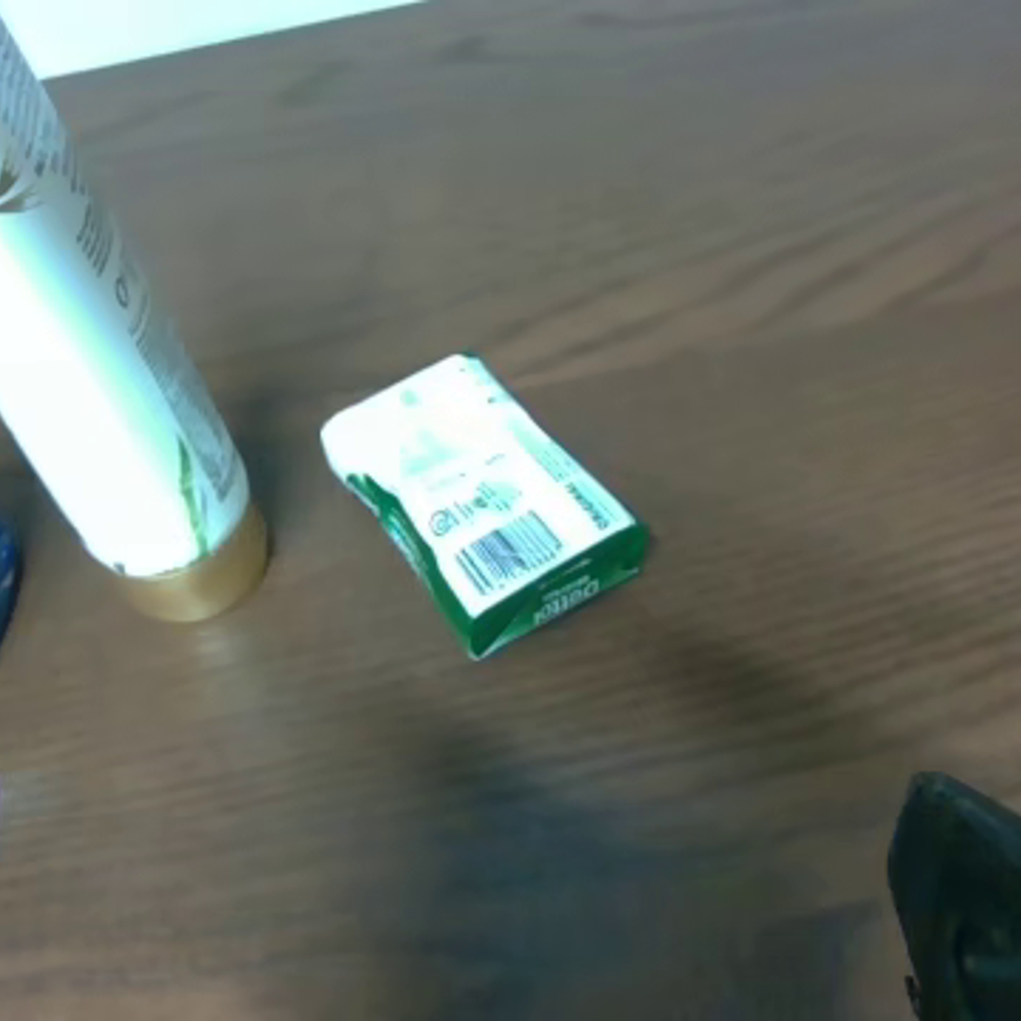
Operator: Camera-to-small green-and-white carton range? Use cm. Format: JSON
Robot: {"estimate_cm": 24.3}
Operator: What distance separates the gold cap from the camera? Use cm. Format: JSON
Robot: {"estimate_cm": 25.5}
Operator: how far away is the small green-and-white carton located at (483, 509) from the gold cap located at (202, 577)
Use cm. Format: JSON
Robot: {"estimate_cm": 8.0}
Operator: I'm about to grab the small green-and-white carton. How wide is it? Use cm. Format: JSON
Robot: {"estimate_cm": 5.3}
